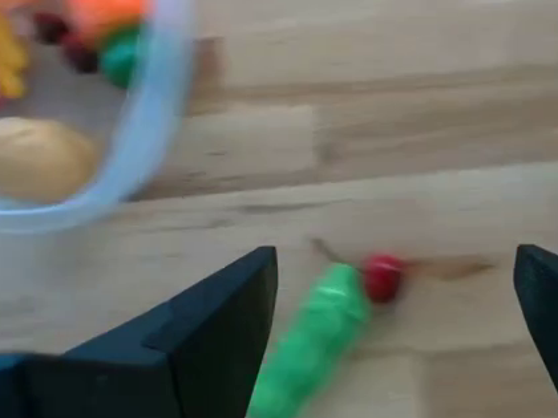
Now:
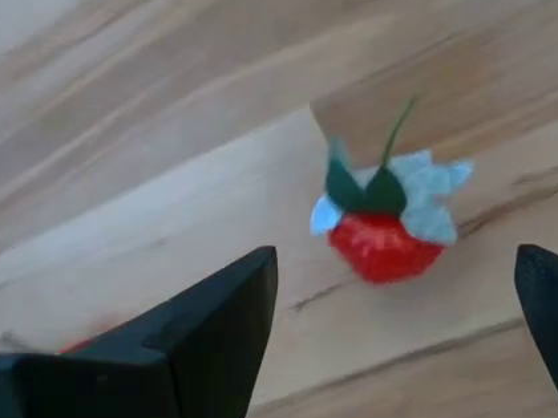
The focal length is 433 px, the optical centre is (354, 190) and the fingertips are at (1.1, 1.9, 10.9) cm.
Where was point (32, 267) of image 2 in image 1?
[371, 196]
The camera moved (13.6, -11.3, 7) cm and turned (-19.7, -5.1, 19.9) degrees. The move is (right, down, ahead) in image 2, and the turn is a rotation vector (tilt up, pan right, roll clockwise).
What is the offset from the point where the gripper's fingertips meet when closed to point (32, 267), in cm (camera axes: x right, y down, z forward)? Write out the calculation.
In image 1: (371, 196)
Lens distortion: small
Corrected for the turn = (371, 196) rotated by (19.7, 5.1, -19.9) degrees = (386, 30)
Disparity in x = 386 - 32 = 354 px
Pixels from centre = 386 - 354 = 32 px
Depth = (focal length · move right - pixels from centre · move ahead) / disparity = (433 · 13.6 - 32 · 7) / 354 = (5888.8 - 224) / 354 = 5664.8 / 354 = 16.0 cm
Right of the camera ≈ -12.1 cm
Down from the camera ≈ 2.9 cm
Offset = (right, down, depth) - fingertips = (-12.1, 2.9, 16.0) - (1.1, 1.9, 10.9) = (-13.2, 1.0, 5.1) cm
Between the fingers? no
